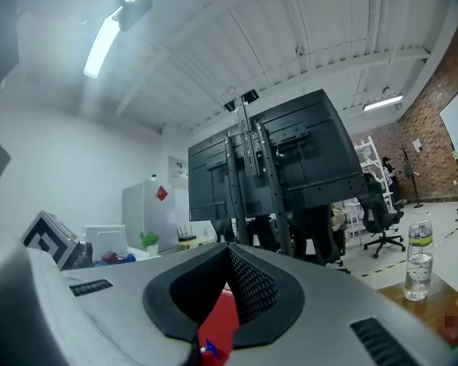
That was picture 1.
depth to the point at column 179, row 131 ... 3.14 m
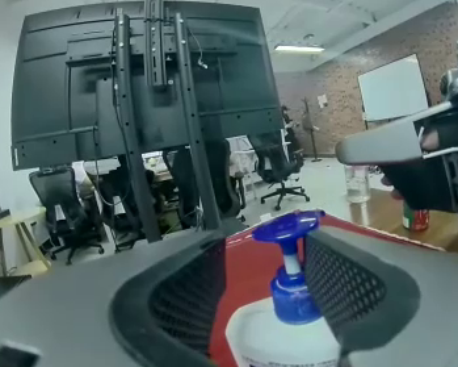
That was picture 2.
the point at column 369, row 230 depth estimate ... 0.40 m
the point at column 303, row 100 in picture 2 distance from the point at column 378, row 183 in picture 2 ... 3.70 m
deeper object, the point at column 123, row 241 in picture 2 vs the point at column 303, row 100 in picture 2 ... The point at column 303, row 100 in picture 2
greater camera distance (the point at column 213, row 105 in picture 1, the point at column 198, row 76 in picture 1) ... The point at column 213, row 105 in picture 1
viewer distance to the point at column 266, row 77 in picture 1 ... 2.08 m
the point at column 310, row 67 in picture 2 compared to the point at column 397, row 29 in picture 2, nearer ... The point at column 397, row 29 in picture 2
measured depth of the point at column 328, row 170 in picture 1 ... 0.68 m
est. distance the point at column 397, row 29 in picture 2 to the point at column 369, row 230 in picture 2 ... 5.17 m
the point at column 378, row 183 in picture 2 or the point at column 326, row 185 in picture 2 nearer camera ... The point at column 378, row 183 in picture 2
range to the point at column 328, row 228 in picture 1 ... 1.25 m
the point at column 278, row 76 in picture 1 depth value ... 2.05 m
